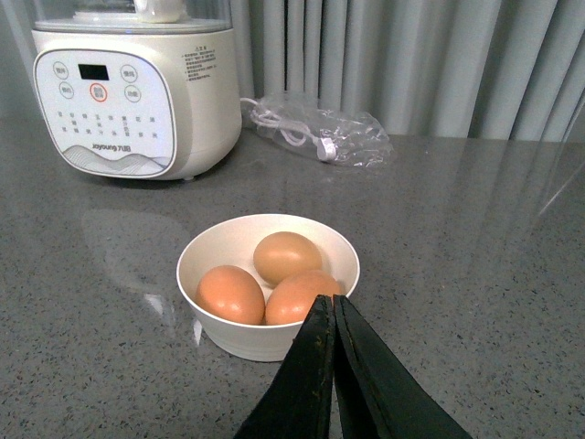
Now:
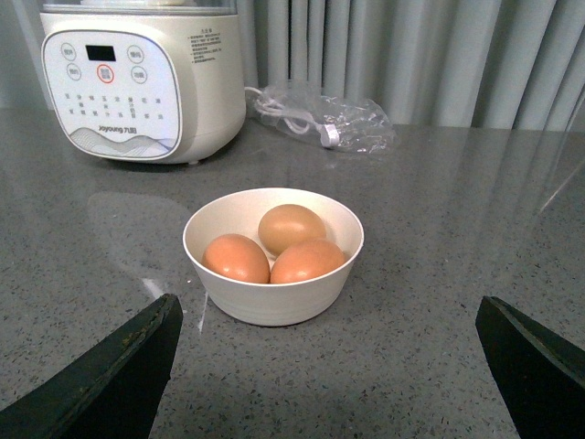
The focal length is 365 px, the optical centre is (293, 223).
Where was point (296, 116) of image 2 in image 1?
[293, 128]
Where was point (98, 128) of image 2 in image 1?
[91, 146]
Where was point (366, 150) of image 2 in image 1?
[362, 164]
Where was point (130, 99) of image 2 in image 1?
[123, 117]
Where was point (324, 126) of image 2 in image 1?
[321, 140]
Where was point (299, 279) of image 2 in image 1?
[294, 316]
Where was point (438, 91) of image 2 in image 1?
[435, 101]
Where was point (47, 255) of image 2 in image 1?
[39, 282]
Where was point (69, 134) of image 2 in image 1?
[62, 152]
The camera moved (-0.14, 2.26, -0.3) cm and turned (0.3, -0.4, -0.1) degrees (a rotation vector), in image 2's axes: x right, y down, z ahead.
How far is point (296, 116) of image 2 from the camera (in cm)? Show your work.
In image 1: (293, 128)
Lens distortion: small
Corrected for the turn = (293, 128) rotated by (-0.3, 0.4, 0.1) degrees = (296, 130)
Disparity in y = 130 - 116 = 14 px
Pixels from centre = 130 - 223 = -93 px
Depth = (focal length * move down - pixels from centre * move ahead) / disparity = (365 * 2.26 - (-93) * (-0.3)) / 14 = (824.9 - 27.9) / 14 = 797 / 14 = 56.9 cm
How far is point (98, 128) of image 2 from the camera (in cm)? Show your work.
In image 1: (91, 146)
Lens distortion: small
Corrected for the turn = (91, 146) rotated by (-0.3, 0.4, 0.1) degrees = (95, 148)
Disparity in y = 148 - 128 = 20 px
Pixels from centre = 148 - 223 = -75 px
Depth = (focal length * move down - pixels from centre * move ahead) / disparity = (365 * 2.26 - (-75) * (-0.3)) / 20 = (824.9 - 22.5) / 20 = 802.4 / 20 = 40.1 cm
